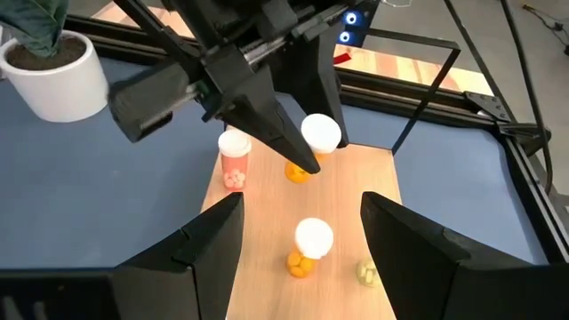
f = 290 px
what correction lines the end effector up with the small bottle at (313, 234)? horizontal and vertical

Right: 1.0 centimeters; down: 6.2 centimeters.

How far off is the small bottle at (313, 234) from whoever took this picture?

Approximately 19.7 centimeters.

